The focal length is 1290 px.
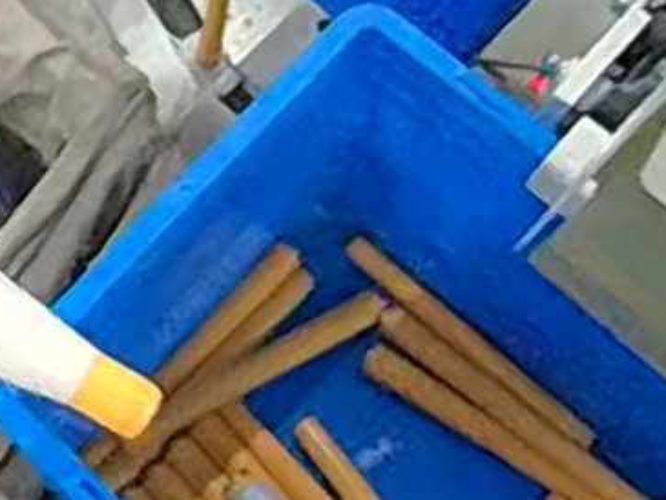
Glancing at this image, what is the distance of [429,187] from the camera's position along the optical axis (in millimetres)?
862

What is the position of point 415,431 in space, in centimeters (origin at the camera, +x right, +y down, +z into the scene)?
(5.3, 12.0, 88.5)

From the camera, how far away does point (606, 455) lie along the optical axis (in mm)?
861

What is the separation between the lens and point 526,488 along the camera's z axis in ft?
2.874

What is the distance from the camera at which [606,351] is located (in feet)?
2.782

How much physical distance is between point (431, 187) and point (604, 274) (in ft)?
1.327

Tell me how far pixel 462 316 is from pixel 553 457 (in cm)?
10.6

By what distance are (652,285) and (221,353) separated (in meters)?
0.461

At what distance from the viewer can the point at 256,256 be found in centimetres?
89.4

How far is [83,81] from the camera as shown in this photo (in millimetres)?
1128

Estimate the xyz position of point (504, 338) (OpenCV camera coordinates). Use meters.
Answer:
(0.110, 0.057, 0.878)

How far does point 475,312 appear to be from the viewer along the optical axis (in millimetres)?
881

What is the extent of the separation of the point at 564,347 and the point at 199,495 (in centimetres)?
25.1

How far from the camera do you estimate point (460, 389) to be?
88.4 cm

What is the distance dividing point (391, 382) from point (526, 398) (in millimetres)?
87

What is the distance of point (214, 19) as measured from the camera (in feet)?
4.025

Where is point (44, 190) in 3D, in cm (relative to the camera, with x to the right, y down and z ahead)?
(-24.6, -5.0, 108.3)

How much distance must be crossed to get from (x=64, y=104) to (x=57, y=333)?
0.805 m
